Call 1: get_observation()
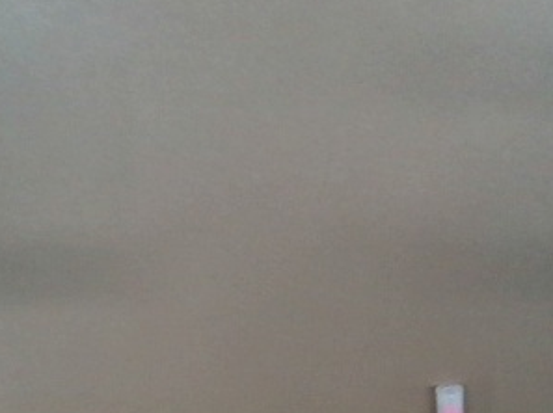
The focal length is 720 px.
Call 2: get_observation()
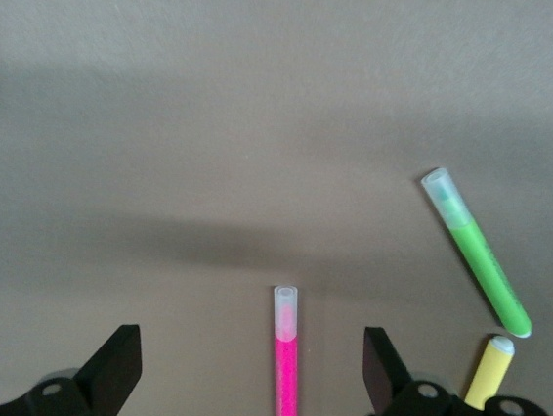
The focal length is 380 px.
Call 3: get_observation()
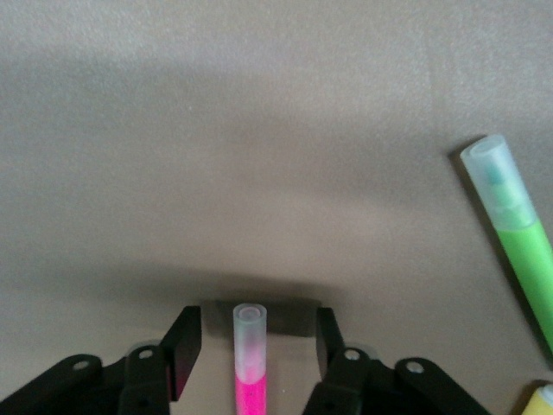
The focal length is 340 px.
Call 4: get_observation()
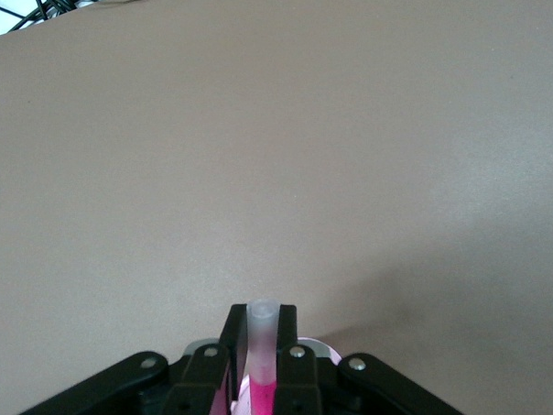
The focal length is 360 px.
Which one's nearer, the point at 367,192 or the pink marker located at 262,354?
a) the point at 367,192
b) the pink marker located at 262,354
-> b)
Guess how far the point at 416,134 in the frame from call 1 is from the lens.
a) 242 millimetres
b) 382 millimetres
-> b)
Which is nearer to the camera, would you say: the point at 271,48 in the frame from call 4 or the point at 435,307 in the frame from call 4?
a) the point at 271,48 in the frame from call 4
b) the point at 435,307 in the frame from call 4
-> b)
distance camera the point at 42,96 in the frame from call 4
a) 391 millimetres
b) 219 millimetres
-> a)
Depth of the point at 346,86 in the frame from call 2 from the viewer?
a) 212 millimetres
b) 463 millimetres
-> a)
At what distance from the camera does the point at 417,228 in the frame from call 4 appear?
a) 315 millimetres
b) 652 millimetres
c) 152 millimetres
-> a)
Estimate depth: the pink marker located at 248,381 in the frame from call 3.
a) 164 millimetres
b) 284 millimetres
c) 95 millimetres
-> a)
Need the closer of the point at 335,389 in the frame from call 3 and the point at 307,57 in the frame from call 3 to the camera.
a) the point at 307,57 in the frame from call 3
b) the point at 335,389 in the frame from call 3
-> b)
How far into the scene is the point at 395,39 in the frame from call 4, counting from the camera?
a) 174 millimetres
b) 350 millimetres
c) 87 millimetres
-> b)
